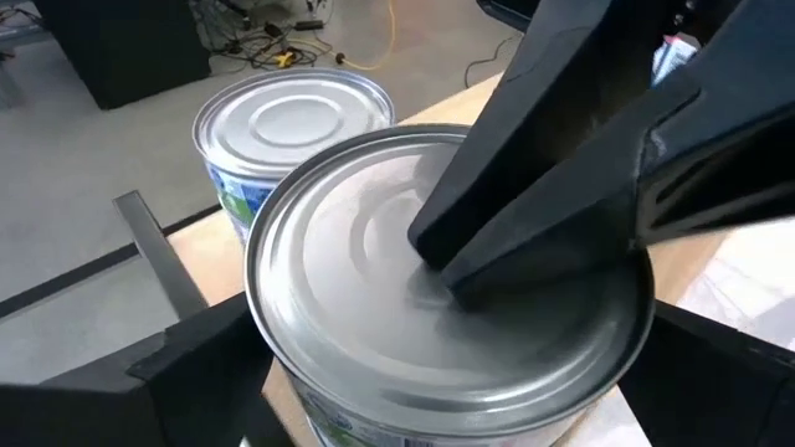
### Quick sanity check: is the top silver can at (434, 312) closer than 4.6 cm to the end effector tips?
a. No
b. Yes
b

